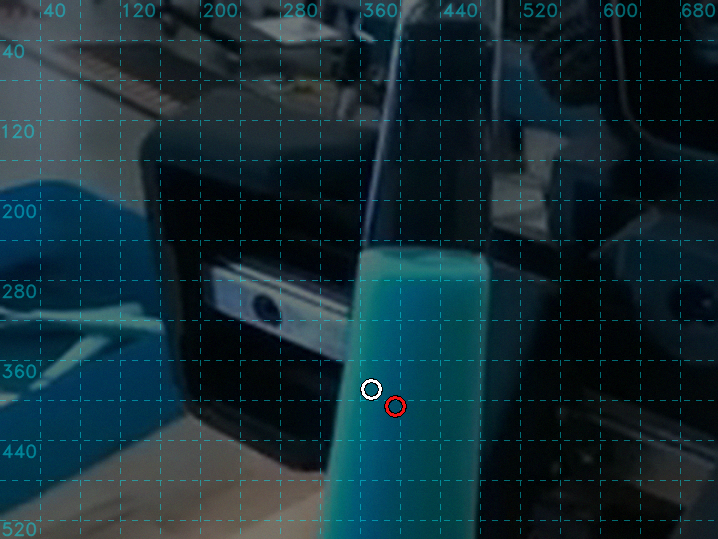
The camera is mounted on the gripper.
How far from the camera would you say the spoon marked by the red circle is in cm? Roughly 9.7 cm.
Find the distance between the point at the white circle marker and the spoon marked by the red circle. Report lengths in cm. Roughly 0.3 cm.
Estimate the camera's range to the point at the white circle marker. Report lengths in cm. Roughly 9.8 cm.
